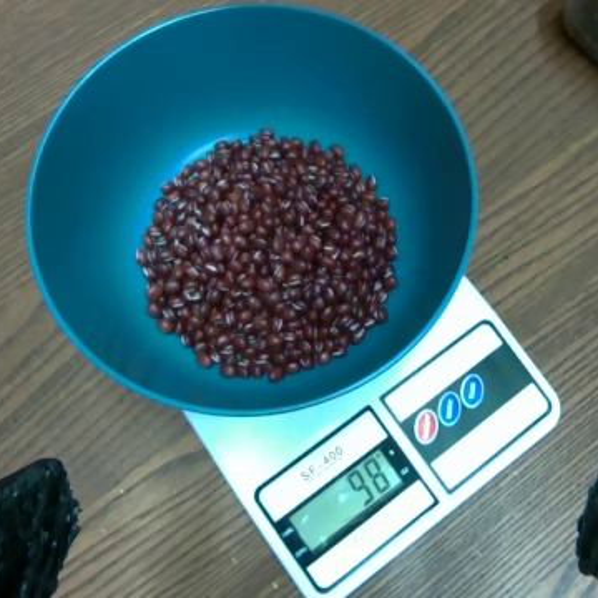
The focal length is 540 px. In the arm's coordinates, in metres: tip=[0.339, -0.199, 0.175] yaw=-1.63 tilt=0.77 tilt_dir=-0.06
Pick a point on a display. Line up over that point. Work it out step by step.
Display: pixel (371, 480)
Where the gripper would land: (332, 482)
Error right in the picture ≈ 0.018 m
Error up in the picture ≈ 0.001 m
Picture right, in the arm's axes = (cos(yaw), sin(yaw)) = (cos(-1.63), sin(-1.63)) = (-0.059, -0.998)
Picture up, in the arm's axes = (-sin(yaw), cos(yaw)) = (0.998, -0.059)
Move = error right × picture right + error up × picture up = 0.018 × (-0.059, -0.998) + 0.001 × (0.998, -0.059) = (0.000, -0.018) m
Target = tip + move = (0.339, -0.199) + (0.000, -0.018) = (0.339, -0.217) m
Length of the move = √(0.000² + (-0.018)²) = 0.018 m
Lined up to begin with (within 0.02 m)? 0.018 < 0.02, so yes
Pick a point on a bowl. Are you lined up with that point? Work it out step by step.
Bowl: pixel (238, 68)
Where the gripper would land: (332, 482)
Error right in the picture ≈ -0.044 m
Error up in the picture ≈ 0.177 m
Picture right, in the arm's axes = (cos(yaw), sin(yaw)) = (cos(-1.63), sin(-1.63)) = (-0.059, -0.998)
Picture up, in the arm's axes = (-sin(yaw), cos(yaw)) = (0.998, -0.059)
Move = error right × picture right + error up × picture up = -0.044 × (-0.059, -0.998) + 0.177 × (0.998, -0.059) = (0.179, 0.033) m
Target = tip + move = (0.339, -0.199) + (0.179, 0.033) = (0.518, -0.166) m
Length of the move = √(0.179² + 0.033²) = 0.182 m
Lined up (within 0.02 m)? 0.182 ≥ 0.02, so no
